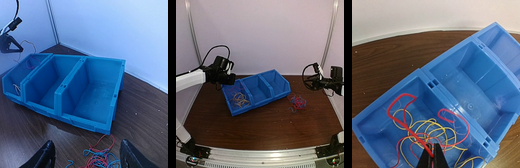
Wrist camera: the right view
The range from the camera to the blue bin @ column 480, row 87 is 0.327 meters.
The spot at column 489, row 9 lies at roughly 0.382 meters from the camera.
The spot at column 408, row 121 appears at a camera distance of 0.263 meters.
In the real scene, the blue bin @ column 480, row 87 and the spot at column 354, row 150 are separated by 0.389 meters, point to point.
